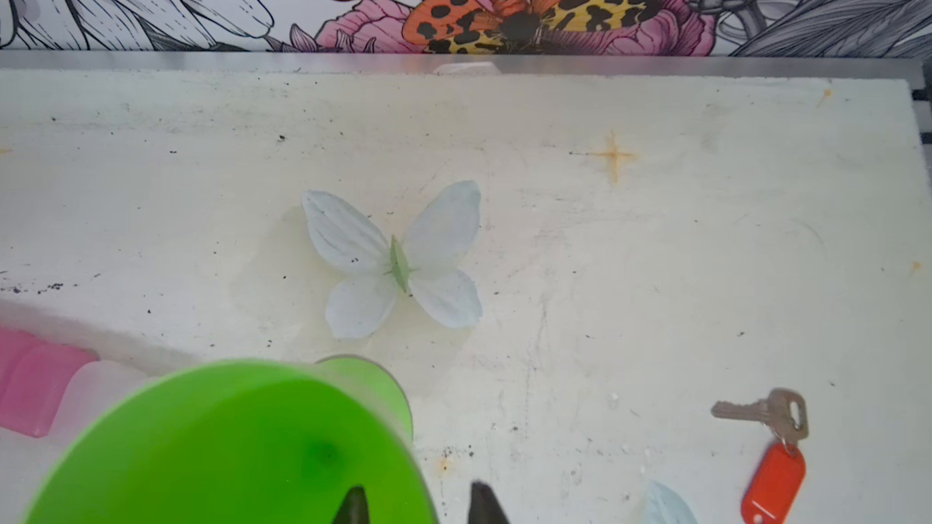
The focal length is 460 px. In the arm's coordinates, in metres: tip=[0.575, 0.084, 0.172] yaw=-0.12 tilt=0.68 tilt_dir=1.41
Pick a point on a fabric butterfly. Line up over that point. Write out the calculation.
Fabric butterfly: at (392, 260)
Going straight down, the gripper lands at: (411, 410)
Error right in the image ≈ -0.011 m
Error up in the image ≈ 0.076 m
Image right, in the arm's axes = (cos(yaw), sin(yaw)) = (cos(-0.12), sin(-0.12)) = (0.993, -0.120)
Image up, in the arm's axes = (-sin(yaw), cos(yaw)) = (0.120, 0.993)
Move = error right * image right + error up * image up = -0.011 * (0.993, -0.120) + 0.076 * (0.120, 0.993) = (-0.002, 0.077) m
Target = tip + move = (0.575, 0.084) + (-0.002, 0.077) = (0.573, 0.161) m
Length of the move = sqrt((-0.002)^2 + 0.077^2) = 0.077 m
Already lined up (within 0.02 m)? 0.077 >= 0.02, so no
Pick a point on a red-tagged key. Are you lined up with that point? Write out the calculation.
Red-tagged key: at (772, 460)
Going straight down, the gripper lands at: (411, 410)
Error right in the image ≈ 0.198 m
Error up in the image ≈ -0.024 m
Image right, in the arm's axes = (cos(yaw), sin(yaw)) = (cos(-0.12), sin(-0.12)) = (0.993, -0.120)
Image up, in the arm's axes = (-sin(yaw), cos(yaw)) = (0.120, 0.993)
Move = error right * image right + error up * image up = 0.198 * (0.993, -0.120) + (-0.024) * (0.120, 0.993) = (0.194, -0.048) m
Target = tip + move = (0.575, 0.084) + (0.194, -0.048) = (0.769, 0.036) m
Length of the move = sqrt(0.194^2 + (-0.048)^2) = 0.200 m
Lined up (within 0.02 m)? 0.200 >= 0.02, so no
